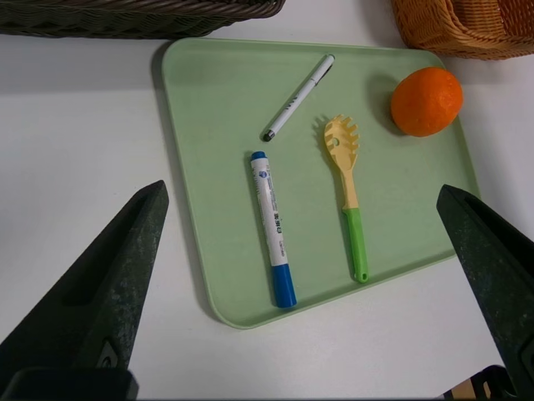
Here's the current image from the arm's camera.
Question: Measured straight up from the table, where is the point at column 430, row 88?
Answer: About 6.9 centimeters.

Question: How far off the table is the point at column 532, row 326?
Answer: About 26.5 centimeters.

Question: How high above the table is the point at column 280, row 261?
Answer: About 1.7 centimeters.

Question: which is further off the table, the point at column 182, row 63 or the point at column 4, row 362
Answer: The point at column 4, row 362.

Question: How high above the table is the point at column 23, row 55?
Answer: About 0.0 centimeters.

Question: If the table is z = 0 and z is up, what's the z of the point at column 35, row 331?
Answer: About 23.2 centimeters.

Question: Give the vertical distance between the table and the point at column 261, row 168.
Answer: About 1.7 centimeters.

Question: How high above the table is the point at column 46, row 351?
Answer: About 23.6 centimeters.

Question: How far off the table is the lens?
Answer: About 31.5 centimeters.

